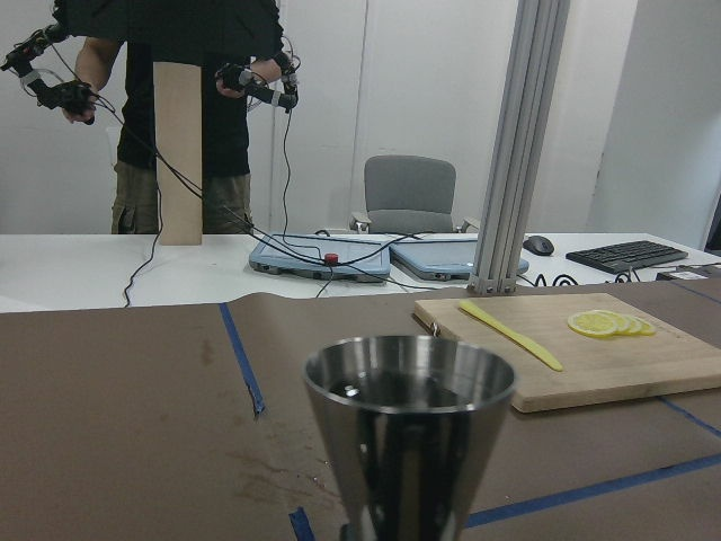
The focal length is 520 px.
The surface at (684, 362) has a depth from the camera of 59.2 centimeters.
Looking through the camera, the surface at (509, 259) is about 77.0 centimeters away.
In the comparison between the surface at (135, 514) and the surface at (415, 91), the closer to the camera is the surface at (135, 514).
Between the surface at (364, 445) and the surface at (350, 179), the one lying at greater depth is the surface at (350, 179).
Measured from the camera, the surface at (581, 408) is 50.7 centimeters away.
